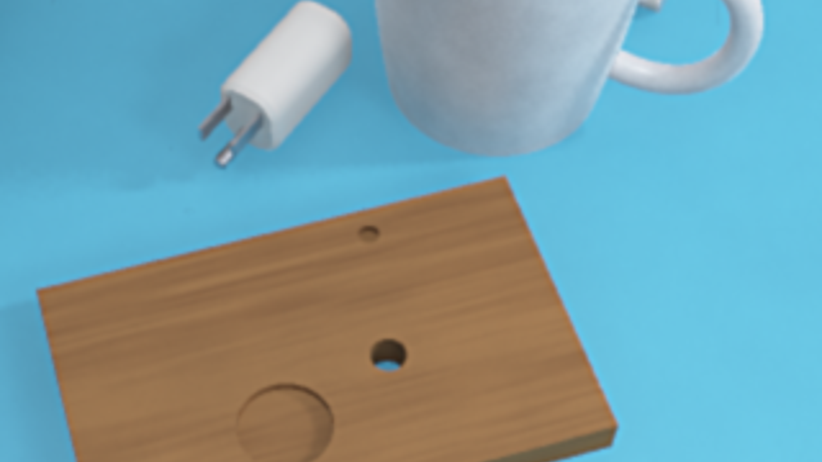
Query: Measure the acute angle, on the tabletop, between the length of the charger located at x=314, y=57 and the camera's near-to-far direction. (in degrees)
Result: approx. 29°
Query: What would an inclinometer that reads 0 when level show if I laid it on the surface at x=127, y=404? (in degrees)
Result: approx. 0°
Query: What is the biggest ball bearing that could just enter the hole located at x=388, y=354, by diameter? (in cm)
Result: approx. 1.1 cm
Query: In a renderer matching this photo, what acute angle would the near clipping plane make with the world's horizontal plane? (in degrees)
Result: approx. 36°
